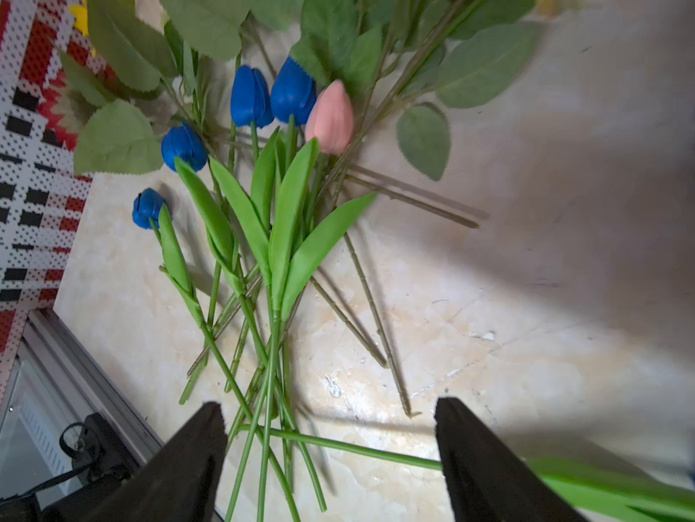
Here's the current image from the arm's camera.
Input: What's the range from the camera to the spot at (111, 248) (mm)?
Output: 349 millimeters.
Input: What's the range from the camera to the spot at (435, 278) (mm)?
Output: 210 millimeters.
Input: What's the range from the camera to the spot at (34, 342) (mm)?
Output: 406 millimeters.
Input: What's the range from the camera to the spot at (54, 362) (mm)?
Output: 383 millimeters.
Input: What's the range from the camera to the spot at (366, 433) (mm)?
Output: 221 millimeters.
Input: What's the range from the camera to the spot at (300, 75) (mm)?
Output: 203 millimeters.
